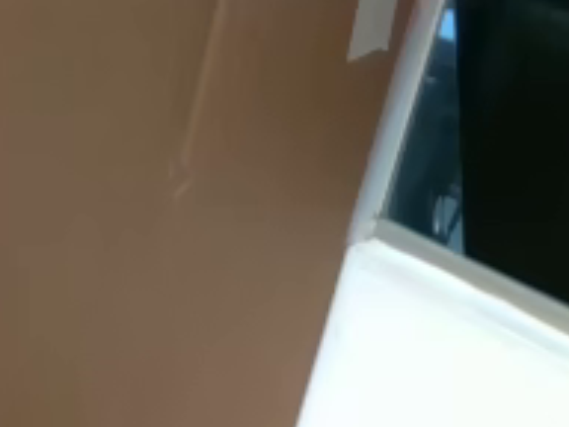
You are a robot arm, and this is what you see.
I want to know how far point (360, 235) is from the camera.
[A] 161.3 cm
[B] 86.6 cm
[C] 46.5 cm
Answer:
B
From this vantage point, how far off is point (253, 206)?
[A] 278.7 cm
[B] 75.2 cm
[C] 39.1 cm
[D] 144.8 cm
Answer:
B
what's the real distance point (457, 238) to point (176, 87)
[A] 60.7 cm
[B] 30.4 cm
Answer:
B
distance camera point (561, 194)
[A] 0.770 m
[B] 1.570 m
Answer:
A
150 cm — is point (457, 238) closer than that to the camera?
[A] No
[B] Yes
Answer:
B
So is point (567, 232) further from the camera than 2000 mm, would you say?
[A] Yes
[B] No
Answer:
B
